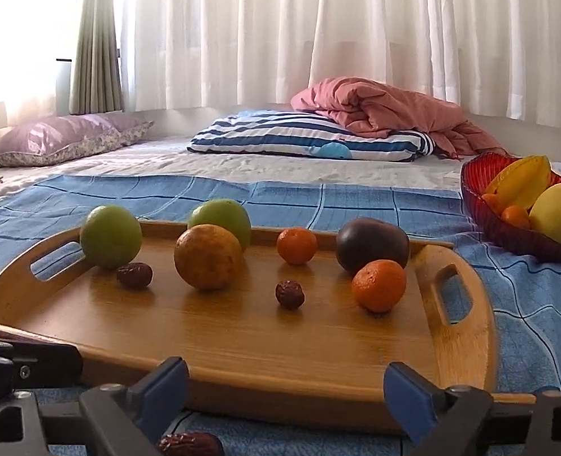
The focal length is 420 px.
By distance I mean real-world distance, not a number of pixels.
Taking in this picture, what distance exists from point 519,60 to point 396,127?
83.5cm

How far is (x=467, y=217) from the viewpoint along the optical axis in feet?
1.93

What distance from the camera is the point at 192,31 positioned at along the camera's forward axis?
1.74m

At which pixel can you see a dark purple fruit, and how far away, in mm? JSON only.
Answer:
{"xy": [372, 243], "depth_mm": 346}

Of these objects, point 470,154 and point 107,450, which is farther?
point 470,154

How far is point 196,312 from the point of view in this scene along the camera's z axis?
0.30 meters

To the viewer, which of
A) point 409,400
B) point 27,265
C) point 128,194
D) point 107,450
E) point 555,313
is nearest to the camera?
point 107,450

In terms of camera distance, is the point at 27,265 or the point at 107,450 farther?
the point at 27,265

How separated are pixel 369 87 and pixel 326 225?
74.1cm

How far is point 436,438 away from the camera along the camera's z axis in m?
0.07

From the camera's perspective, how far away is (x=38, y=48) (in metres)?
1.47

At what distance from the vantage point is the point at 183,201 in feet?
2.08

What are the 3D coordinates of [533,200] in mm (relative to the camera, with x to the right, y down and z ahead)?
(324, -42, 472)

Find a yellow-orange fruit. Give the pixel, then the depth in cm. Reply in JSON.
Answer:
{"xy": [209, 256], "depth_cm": 31.4}

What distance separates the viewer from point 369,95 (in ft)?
3.76

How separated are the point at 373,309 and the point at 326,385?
111 mm

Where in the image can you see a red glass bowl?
(542, 242)

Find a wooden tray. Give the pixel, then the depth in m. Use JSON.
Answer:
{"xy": [269, 349], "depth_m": 0.257}

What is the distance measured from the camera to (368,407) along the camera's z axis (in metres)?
0.18

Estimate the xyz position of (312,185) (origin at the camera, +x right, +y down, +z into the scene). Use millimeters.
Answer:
(52, -70, 683)

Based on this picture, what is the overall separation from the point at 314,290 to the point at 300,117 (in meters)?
1.04
